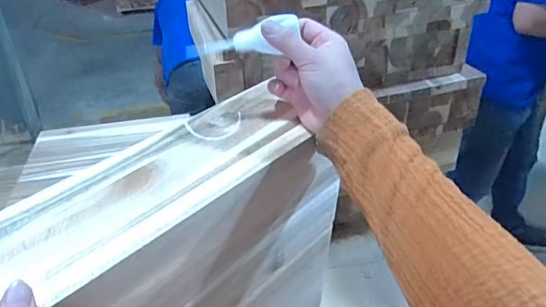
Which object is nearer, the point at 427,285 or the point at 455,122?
the point at 427,285

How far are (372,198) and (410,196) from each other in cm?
3.1

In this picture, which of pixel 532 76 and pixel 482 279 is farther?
pixel 532 76

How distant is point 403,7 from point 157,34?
1.400 metres

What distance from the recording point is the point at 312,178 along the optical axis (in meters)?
0.446

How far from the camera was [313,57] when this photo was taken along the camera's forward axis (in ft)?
1.239

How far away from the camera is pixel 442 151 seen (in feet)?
2.692

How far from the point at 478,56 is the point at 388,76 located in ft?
2.405

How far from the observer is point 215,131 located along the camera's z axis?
40.9cm

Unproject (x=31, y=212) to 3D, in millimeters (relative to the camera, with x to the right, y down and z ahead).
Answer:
(-178, 43, 325)

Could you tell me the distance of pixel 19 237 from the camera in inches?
11.94

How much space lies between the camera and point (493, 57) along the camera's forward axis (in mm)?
1289

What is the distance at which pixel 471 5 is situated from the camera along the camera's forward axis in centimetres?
68.4

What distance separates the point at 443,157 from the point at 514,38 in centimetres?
60.5

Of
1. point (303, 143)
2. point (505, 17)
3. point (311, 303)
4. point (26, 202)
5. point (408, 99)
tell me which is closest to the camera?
point (26, 202)

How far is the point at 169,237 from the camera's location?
12.64 inches

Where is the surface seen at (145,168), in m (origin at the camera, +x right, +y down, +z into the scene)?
(-0.104, 0.012, 0.363)

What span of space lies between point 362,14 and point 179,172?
0.406 meters

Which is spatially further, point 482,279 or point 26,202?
point 26,202

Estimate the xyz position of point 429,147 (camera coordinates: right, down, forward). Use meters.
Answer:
(0.271, -0.012, 0.801)

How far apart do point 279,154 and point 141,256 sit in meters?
0.142

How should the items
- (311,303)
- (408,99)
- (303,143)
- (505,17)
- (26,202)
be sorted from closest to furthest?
(26,202) < (303,143) < (311,303) < (408,99) < (505,17)

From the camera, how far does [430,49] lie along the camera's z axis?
0.719 meters
